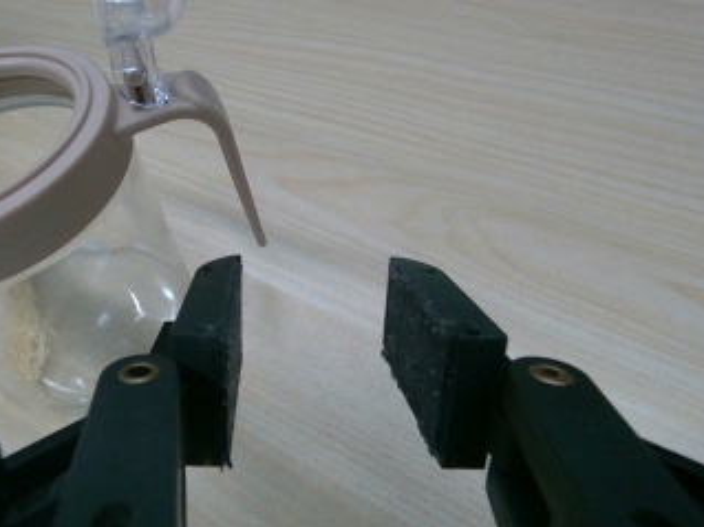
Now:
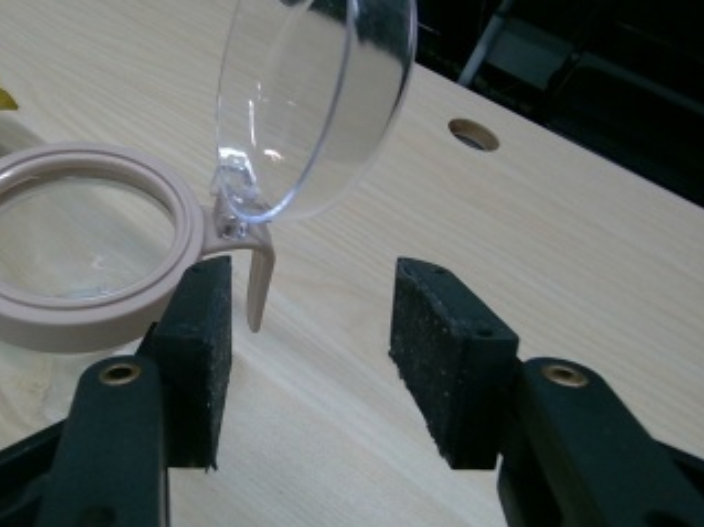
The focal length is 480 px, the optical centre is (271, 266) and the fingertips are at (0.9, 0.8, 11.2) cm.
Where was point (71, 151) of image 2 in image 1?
out of view
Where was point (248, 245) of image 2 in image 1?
[180, 114]
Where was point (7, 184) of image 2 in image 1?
out of view
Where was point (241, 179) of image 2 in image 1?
[133, 12]
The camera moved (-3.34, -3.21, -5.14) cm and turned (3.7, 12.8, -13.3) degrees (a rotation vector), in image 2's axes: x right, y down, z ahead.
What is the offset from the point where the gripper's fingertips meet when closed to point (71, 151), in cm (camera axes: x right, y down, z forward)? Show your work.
Same point in image 1: out of view, so can't triangulate
Depth ≈ 17.2 cm
Right of the camera = (x − centre x) × depth ÷ focal length = (71 − 271) × 17.2 ÷ 480 = -7.2 cm
Down from the camera = (y − centre y) × depth ÷ focal length = (151 − 266) × 17.2 ÷ 480 = -4.1 cm
Offset = (right, down, depth) − fingertips = (-7.2, -4.1, 17.2) − (0.9, 0.8, 11.2) = (-8.1, -4.9, 6.0) cm
Between the fingers? no
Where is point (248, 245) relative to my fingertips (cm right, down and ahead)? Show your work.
Same point in image 1: (180, 114)
Lens distortion: small
With the camera's turn undone = (180, 114) rotated by (-3.7, -12.8, 13.3) degrees = (103, 109)
Shift in x = 103 − 248 = -145 px
Pixels from centre = 103 − 271 = -168 px
Depth = (focal length × move right − pixels from centre × move ahead) ÷ shift = (480 × (-3.34) − (-168) × (-5.14)) ÷ (-145) = (-1603.2 − 863.52) ÷ (-145) = -2466.72 ÷ (-145) = 17.0 cm
Right of the camera = (x − centre x) × depth ÷ focal length = (248 − 271) × 17.0 ÷ 480 = -0.8 cm
Down from the camera = (y − centre y) × depth ÷ focal length = (245 − 266) × 17.0 ÷ 480 = -0.7 cm
Offset = (right, down, depth) − fingertips = (-0.8, -0.7, 17.0) − (0.9, 0.8, 11.2) = (-1.7, -1.5, 5.8) cm
Between the fingers? no
